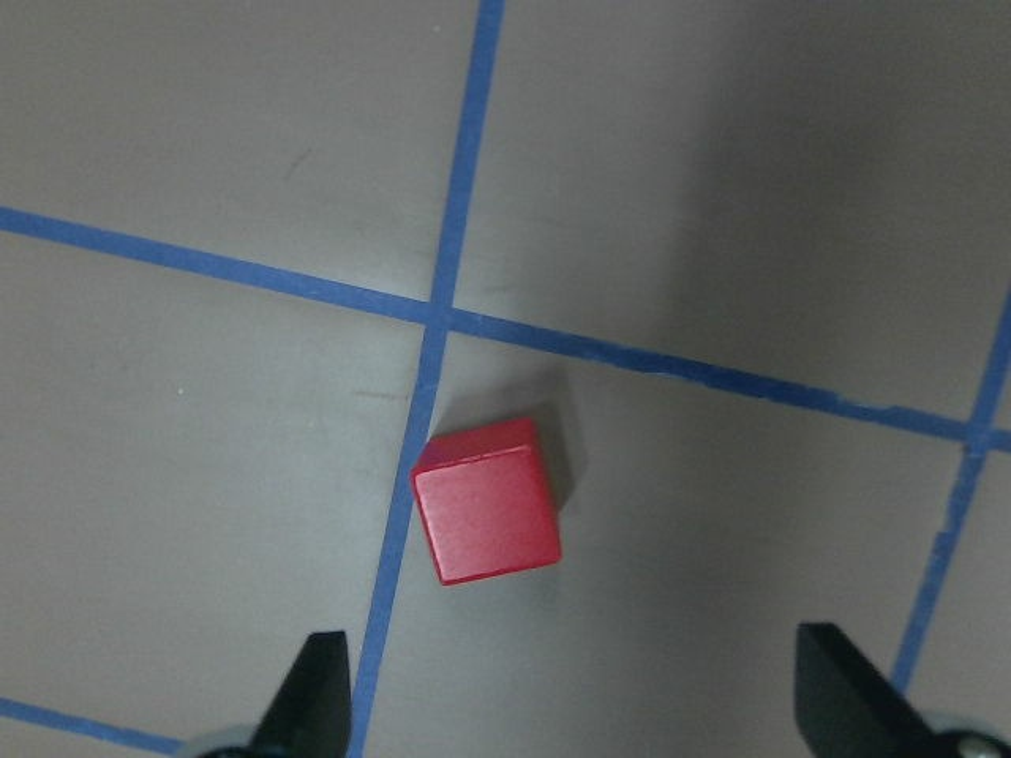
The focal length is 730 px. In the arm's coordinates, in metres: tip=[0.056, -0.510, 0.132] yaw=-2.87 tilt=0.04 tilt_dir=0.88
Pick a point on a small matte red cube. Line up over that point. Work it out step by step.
Small matte red cube: pixel (479, 480)
Going straight down, the gripper lands at: (553, 459)
Gap right in the image ≈ -0.029 m
Gap up in the image ≈ 0.004 m
Image right, in the arm's axes = (cos(yaw), sin(yaw)) = (cos(-2.87), sin(-2.87)) = (-0.963, -0.268)
Image up, in the arm's axes = (-sin(yaw), cos(yaw)) = (0.268, -0.963)
Move = gap right × image right + gap up × image up = -0.029 × (-0.963, -0.268) + 0.004 × (0.268, -0.963) = (0.029, 0.004) m
Goal = tip + move = (0.056, -0.510) + (0.029, 0.004) = (0.085, -0.506) m
Length of the move = √(0.029² + 0.004²) = 0.029 m
Lined up to begin with (within 0.02 m)? 0.029 ≥ 0.02, so no
